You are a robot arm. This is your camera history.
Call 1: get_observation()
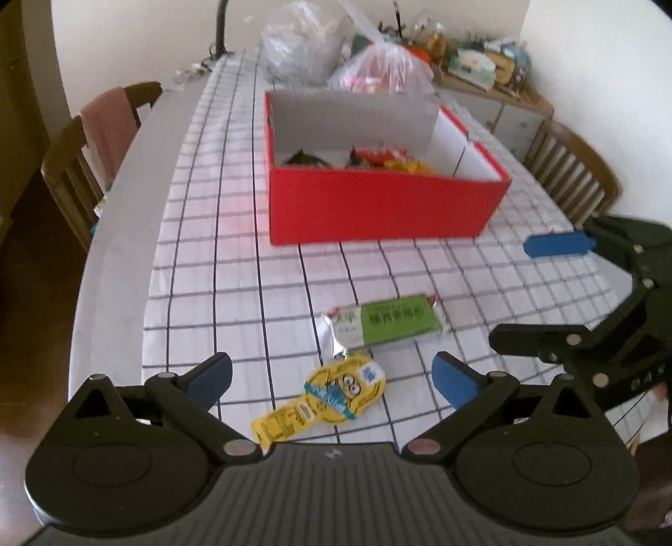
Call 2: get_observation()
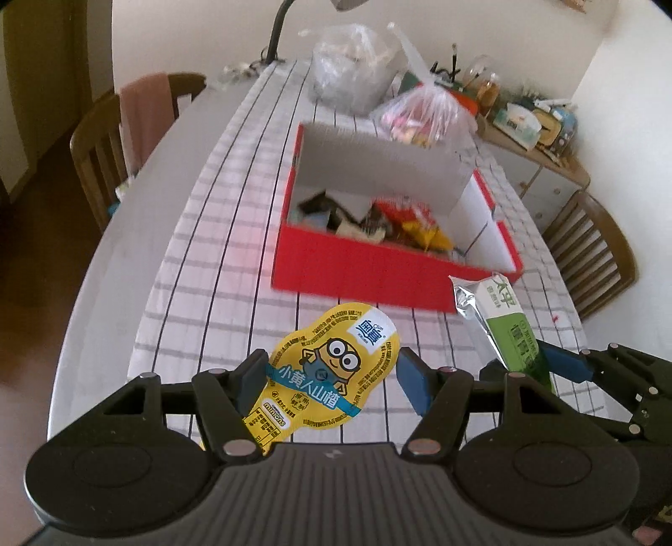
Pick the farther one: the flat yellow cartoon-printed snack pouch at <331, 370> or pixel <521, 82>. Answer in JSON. {"estimate": "pixel <521, 82>"}
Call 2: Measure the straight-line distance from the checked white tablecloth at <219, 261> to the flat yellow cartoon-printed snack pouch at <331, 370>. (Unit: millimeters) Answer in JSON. {"estimate_mm": 250}
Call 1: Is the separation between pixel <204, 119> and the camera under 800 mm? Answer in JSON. {"estimate": true}
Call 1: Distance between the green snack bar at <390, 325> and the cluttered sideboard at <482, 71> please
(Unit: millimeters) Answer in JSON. {"estimate_mm": 1001}
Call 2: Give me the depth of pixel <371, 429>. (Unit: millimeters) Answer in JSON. {"estimate_mm": 276}
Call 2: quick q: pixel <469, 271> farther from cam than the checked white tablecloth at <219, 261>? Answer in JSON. {"estimate": false}
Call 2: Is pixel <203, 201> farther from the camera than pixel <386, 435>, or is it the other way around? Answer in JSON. {"estimate": "pixel <203, 201>"}
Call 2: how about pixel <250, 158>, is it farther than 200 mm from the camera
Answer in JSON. {"estimate": true}
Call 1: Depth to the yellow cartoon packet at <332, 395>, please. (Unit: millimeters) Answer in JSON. {"estimate_mm": 235}
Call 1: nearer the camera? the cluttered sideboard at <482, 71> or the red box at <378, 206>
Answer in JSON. {"estimate": "red box"}
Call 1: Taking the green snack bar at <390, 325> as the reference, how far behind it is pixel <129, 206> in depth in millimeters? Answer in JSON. {"estimate_mm": 77}
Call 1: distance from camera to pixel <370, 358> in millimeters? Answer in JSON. {"estimate_mm": 256}
